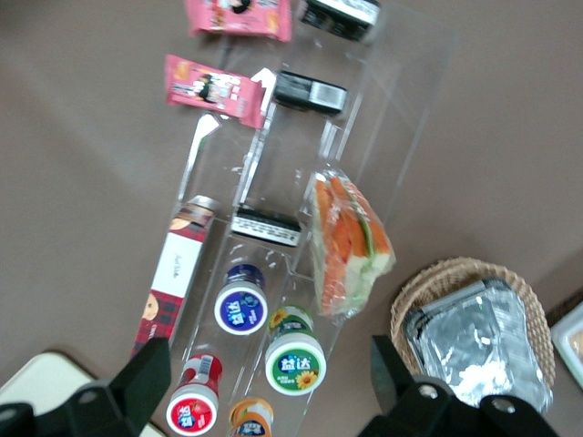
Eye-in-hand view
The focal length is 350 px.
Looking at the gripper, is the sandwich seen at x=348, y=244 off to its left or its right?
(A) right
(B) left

(A) right

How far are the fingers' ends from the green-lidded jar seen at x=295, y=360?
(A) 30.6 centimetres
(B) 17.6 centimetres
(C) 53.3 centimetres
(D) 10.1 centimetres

(B) 17.6 centimetres

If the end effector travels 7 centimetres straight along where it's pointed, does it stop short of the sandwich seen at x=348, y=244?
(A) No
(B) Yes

(B) Yes

